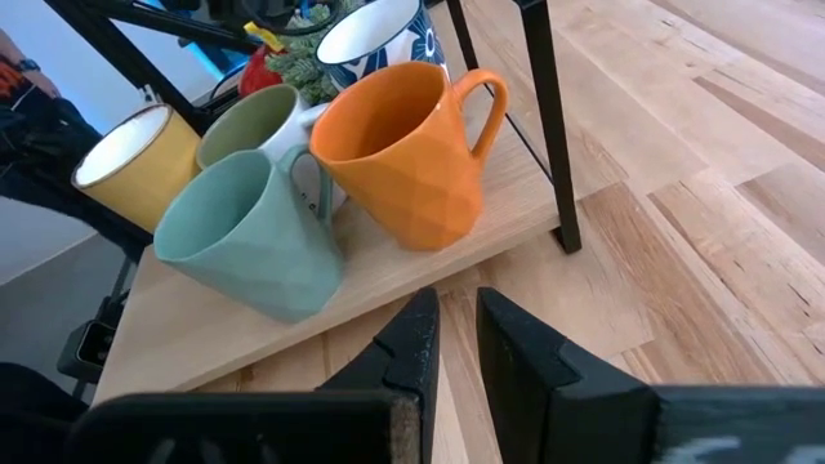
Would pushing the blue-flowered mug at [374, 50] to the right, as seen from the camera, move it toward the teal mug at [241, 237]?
no
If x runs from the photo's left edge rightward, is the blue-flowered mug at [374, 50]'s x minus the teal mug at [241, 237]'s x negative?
no
